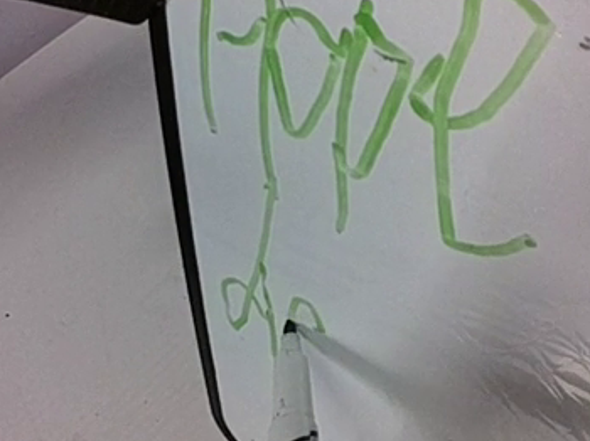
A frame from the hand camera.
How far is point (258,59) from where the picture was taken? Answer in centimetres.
Roughly 10.9 centimetres.

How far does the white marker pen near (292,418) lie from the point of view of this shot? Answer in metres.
Somewhere near 0.112 metres.

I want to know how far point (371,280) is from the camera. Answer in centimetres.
12.0 centimetres.

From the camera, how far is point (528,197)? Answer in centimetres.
8.6 centimetres.

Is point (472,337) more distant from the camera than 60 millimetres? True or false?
True.

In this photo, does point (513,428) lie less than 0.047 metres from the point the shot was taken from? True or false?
False.

